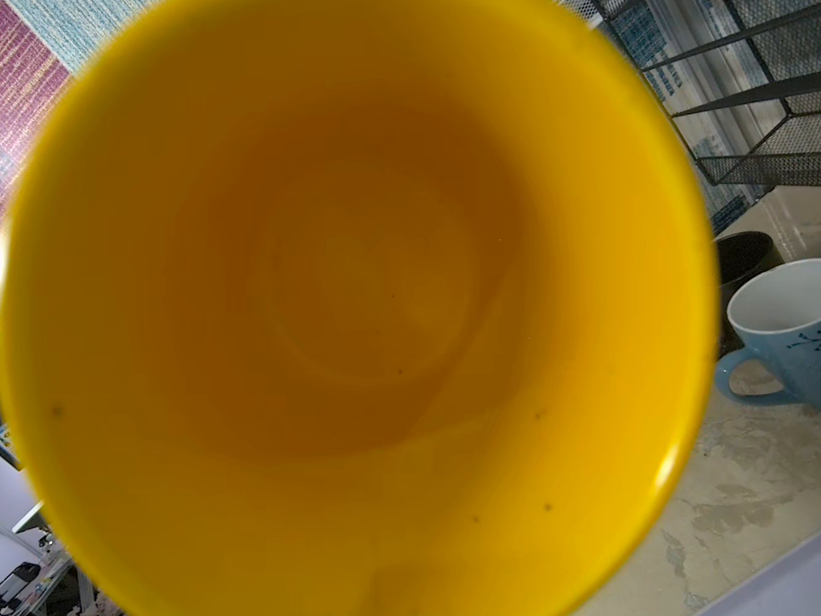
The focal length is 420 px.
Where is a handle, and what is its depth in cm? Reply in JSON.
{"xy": [774, 398], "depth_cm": 36.3}
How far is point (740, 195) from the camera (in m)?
0.682
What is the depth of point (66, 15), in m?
0.552
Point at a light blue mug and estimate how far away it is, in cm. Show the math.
Pixel: (791, 312)
Edges: (793, 402), (806, 259)
Span in the image = sqrt((806 - 793)^2 + (402 - 259)^2) = 144 px
True span ≈ 11.4 cm
Depth = focal length * true span / span in the image = 420 * 11.4 / 144 = 33.2 cm
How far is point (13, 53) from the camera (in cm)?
56.0
